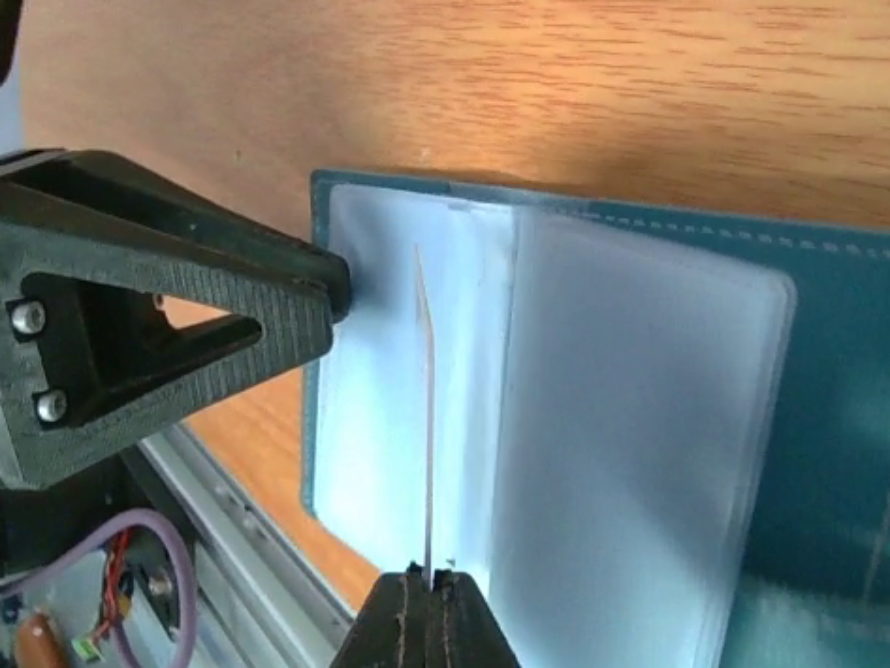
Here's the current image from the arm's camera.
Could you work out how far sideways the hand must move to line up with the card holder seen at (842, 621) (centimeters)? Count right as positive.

5.2

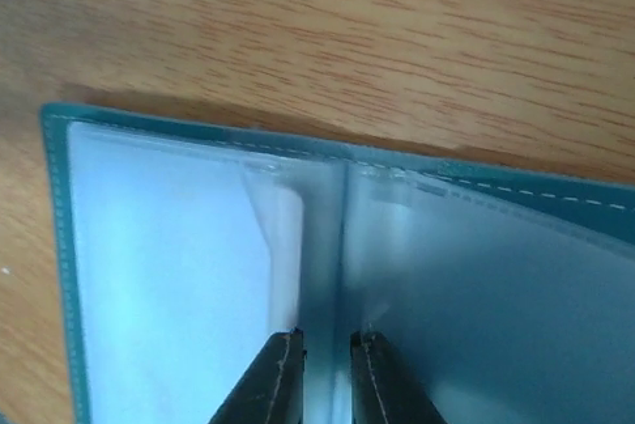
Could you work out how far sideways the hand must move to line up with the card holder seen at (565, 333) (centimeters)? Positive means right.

3.4

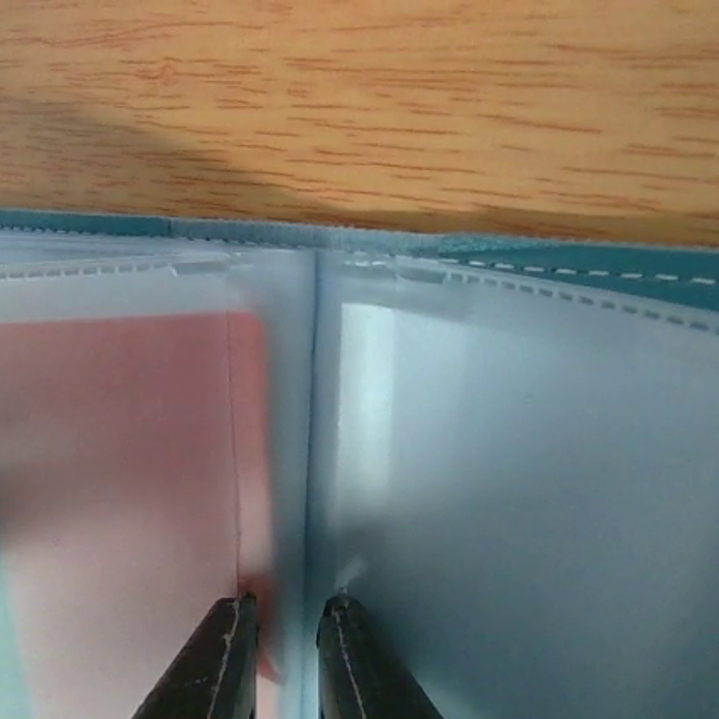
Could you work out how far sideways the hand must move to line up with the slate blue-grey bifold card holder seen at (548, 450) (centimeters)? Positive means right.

2.7

